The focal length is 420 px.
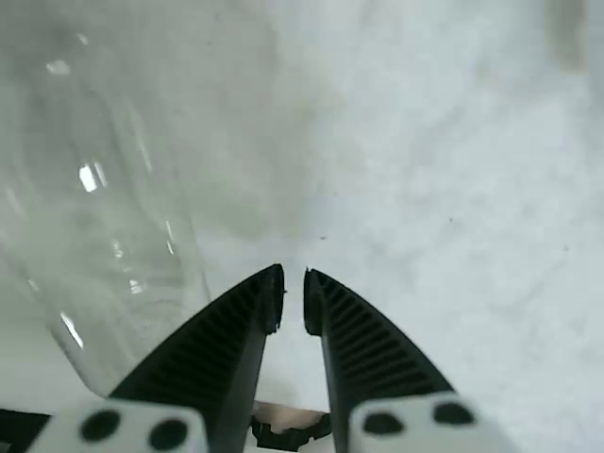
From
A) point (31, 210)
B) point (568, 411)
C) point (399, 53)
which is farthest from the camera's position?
point (568, 411)

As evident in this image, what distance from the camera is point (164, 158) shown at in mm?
115

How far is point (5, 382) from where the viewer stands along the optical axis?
19.4 centimetres

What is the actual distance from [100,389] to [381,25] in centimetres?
18.8

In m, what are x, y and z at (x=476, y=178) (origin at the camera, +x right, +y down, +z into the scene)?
(0.044, -0.013, 0.112)

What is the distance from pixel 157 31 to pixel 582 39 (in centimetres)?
9.1

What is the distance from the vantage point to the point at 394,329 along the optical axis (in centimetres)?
10.5

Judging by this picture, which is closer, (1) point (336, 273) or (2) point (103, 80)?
(2) point (103, 80)

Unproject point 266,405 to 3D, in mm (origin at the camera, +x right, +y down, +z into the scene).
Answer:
(-19, 79, 189)

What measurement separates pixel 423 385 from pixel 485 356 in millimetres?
83

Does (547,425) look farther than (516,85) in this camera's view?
Yes

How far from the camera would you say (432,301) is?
0.463 feet

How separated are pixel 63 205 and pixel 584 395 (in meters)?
0.20

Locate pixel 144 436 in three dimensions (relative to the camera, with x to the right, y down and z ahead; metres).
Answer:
(-0.027, 0.034, 0.070)

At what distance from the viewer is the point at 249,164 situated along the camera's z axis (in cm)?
11.4

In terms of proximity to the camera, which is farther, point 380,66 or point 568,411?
point 568,411

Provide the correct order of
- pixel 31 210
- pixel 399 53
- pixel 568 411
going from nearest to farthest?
pixel 399 53 < pixel 31 210 < pixel 568 411

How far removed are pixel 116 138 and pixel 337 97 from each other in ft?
0.19

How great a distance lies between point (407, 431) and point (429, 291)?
0.07m

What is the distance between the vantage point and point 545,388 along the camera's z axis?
16.6 cm

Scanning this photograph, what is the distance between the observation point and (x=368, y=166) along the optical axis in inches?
4.40

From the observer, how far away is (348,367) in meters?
0.09

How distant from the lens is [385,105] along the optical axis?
0.10 m
